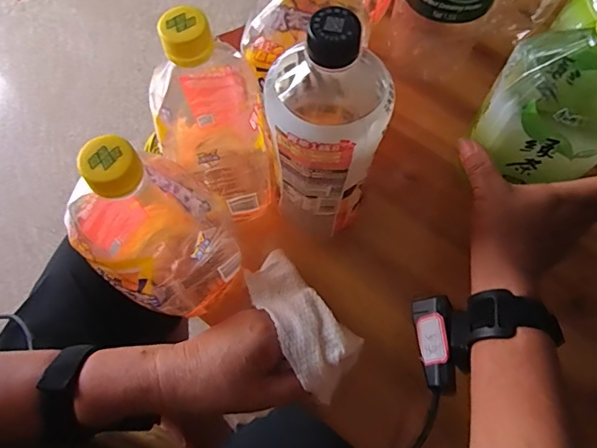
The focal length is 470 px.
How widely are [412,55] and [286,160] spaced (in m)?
0.27

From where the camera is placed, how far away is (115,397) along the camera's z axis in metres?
0.32

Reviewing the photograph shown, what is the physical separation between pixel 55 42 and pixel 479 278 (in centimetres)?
129.2

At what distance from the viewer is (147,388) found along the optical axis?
1.050ft

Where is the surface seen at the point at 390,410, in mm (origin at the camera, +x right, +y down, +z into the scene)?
(77, 156, 392)

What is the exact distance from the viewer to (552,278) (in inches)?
16.62

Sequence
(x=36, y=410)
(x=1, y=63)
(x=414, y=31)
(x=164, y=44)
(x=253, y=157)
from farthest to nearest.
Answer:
(x=1, y=63)
(x=414, y=31)
(x=253, y=157)
(x=36, y=410)
(x=164, y=44)

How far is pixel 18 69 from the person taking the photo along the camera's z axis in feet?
3.97

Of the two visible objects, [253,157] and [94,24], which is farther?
[94,24]

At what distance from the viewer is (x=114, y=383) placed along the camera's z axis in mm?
321

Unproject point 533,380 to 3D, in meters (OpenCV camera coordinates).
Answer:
(0.138, 0.092, 0.274)

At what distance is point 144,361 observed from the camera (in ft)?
1.08

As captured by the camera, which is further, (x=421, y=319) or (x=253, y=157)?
(x=253, y=157)

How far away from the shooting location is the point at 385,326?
0.43m

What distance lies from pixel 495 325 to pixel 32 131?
1.18 metres

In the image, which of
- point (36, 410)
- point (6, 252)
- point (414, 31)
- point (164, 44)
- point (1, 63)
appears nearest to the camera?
point (164, 44)

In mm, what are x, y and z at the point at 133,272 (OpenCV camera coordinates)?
(-100, 29, 287)

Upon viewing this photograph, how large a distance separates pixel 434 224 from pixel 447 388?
0.16 meters

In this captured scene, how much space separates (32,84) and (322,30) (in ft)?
3.94

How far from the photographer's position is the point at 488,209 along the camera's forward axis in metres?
0.36

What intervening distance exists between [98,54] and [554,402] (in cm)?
127.8

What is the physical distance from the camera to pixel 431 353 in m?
0.34

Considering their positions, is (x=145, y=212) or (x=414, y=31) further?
(x=414, y=31)
